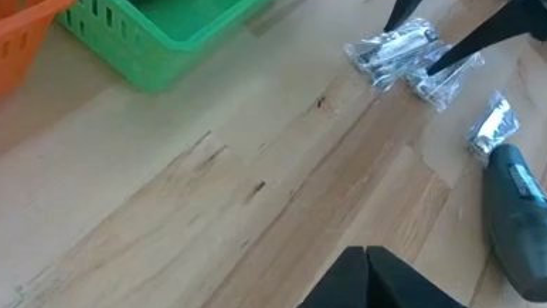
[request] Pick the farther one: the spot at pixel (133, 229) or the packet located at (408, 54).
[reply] the packet located at (408, 54)
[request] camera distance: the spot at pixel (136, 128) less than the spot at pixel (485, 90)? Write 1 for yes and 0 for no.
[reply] 1
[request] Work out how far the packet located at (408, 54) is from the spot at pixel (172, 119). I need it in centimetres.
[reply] roughly 18.6 centimetres
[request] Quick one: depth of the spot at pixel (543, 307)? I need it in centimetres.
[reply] roughly 27.9 centimetres
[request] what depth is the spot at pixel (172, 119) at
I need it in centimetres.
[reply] roughly 23.0 centimetres
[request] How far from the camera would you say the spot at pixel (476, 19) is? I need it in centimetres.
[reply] roughly 40.6 centimetres
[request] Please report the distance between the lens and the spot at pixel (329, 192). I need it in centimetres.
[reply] roughly 25.0 centimetres
